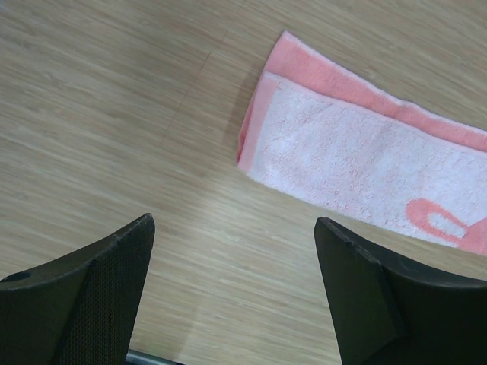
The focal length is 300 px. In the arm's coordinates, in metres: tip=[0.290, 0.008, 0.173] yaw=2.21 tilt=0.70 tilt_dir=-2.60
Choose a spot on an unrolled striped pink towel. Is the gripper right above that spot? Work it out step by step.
Unrolled striped pink towel: pixel (325, 138)
Where the gripper would land: (225, 174)
Offset right in the picture ≈ 0.101 m
Offset up in the picture ≈ 0.037 m
Picture right, in the arm's axes = (cos(yaw), sin(yaw)) = (cos(2.21), sin(2.21)) = (-0.597, 0.803)
Picture up, in the arm's axes = (-sin(yaw), cos(yaw)) = (-0.803, -0.597)
Move = offset right × picture right + offset up × picture up = 0.101 × (-0.597, 0.803) + 0.037 × (-0.803, -0.597) = (-0.090, 0.059) m
Goal = tip + move = (0.290, 0.008) + (-0.090, 0.059) = (0.200, 0.067) m
Distance to move = √((-0.090)² + 0.059²) = 0.108 m
Lined up (within 0.02 m)? 0.108 ≥ 0.02, so no
